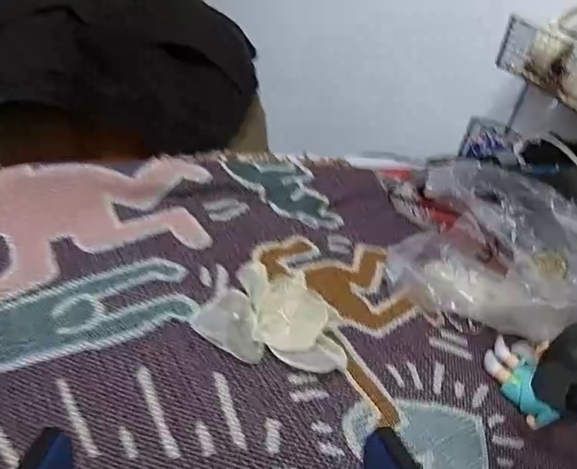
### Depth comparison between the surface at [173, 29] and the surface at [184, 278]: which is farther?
the surface at [173, 29]

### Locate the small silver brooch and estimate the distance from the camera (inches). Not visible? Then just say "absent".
absent

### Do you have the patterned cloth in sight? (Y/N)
Y

